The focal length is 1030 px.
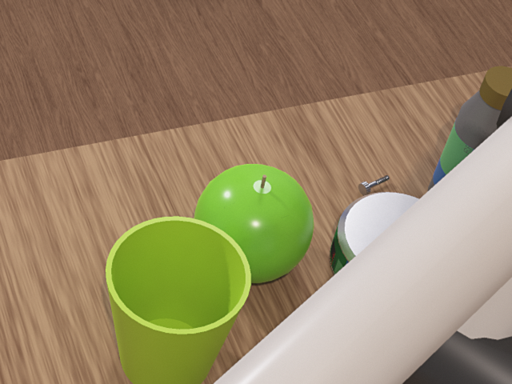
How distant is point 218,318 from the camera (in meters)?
0.63

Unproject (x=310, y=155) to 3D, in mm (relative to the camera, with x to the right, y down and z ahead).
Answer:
(41, -28, 779)

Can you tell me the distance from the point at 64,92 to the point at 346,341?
5.688 ft

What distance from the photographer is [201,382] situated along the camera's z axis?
634 mm

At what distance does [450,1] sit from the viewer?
240.4cm

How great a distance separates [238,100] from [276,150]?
4.301ft

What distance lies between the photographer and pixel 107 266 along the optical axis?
0.57 m

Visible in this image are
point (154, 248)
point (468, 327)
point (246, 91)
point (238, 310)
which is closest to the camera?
point (468, 327)

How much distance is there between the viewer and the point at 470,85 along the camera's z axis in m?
0.86

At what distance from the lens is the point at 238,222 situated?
0.64 meters

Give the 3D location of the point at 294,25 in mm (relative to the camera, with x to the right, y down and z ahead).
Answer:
(84, -367, 2262)

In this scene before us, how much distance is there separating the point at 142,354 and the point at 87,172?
0.633ft

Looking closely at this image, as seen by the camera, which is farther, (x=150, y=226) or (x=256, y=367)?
(x=150, y=226)

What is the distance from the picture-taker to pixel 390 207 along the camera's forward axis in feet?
2.32

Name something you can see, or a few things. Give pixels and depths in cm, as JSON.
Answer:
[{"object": "cup", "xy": [174, 294], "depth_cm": 64.4}]

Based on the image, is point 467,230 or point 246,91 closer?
point 467,230

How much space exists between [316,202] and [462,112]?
0.403ft

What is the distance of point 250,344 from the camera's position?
660 millimetres
